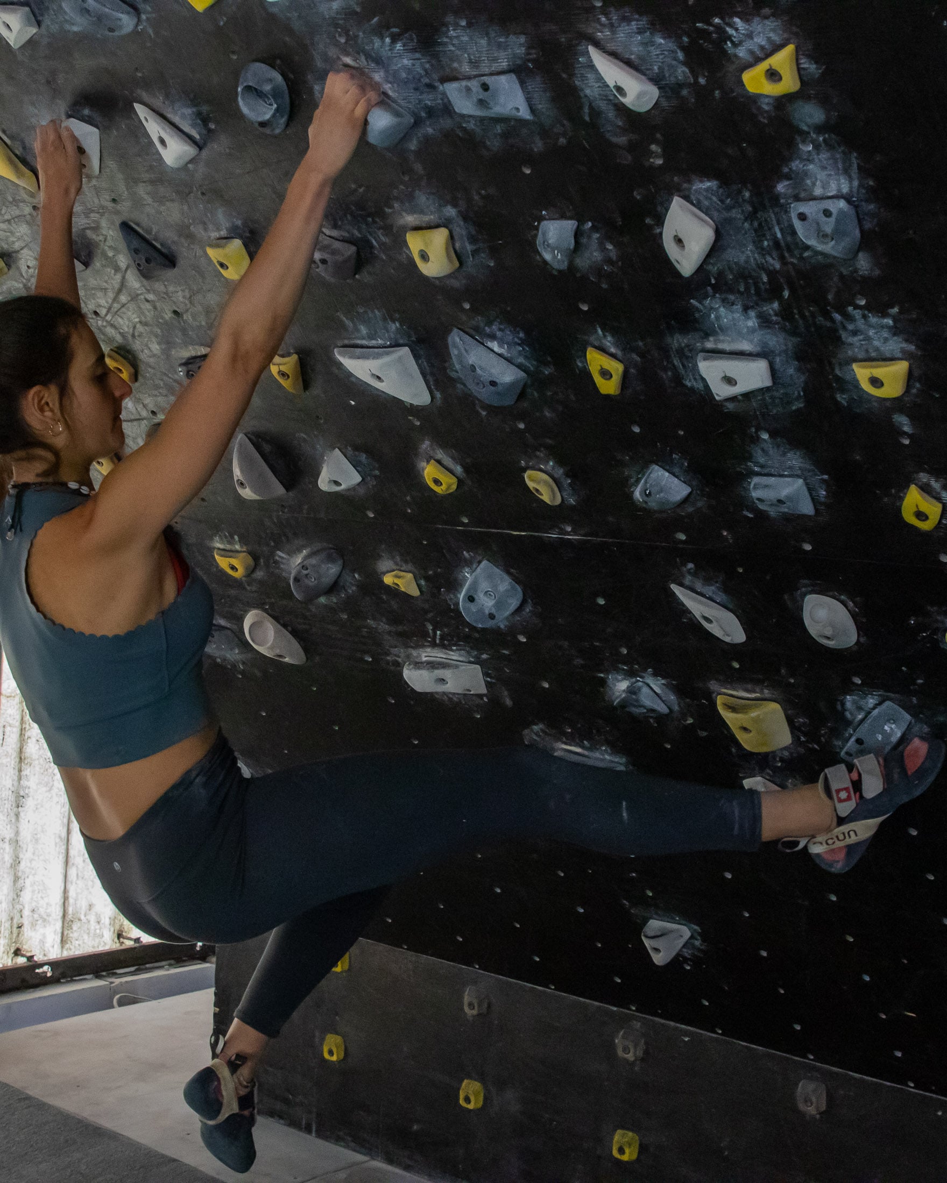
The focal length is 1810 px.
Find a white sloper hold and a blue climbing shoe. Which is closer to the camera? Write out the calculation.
White sloper hold: at (388, 371), depth ≈ 238.8 cm
Blue climbing shoe: at (224, 1113), depth ≈ 272.6 cm
Depths: 238.8 < 272.6
Closer: white sloper hold
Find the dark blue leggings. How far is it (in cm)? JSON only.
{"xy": [374, 843], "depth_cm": 221.1}
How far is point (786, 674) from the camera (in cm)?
239.0
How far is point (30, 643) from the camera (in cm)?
211.4
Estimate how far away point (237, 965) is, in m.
3.568
